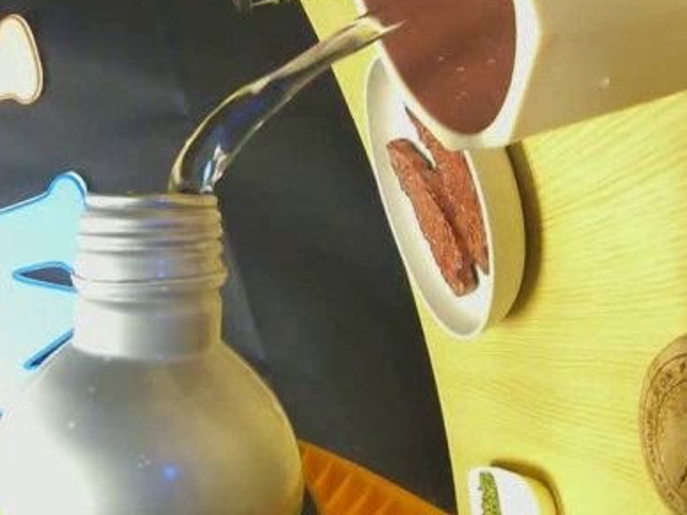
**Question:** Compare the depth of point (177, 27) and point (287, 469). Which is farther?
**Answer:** Point (177, 27).

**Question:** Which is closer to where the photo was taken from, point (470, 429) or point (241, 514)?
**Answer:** Point (241, 514).

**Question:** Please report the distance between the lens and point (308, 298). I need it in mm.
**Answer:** 623 millimetres.

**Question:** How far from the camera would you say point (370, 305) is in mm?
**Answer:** 623 millimetres.

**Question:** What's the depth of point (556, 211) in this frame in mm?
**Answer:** 289 millimetres.

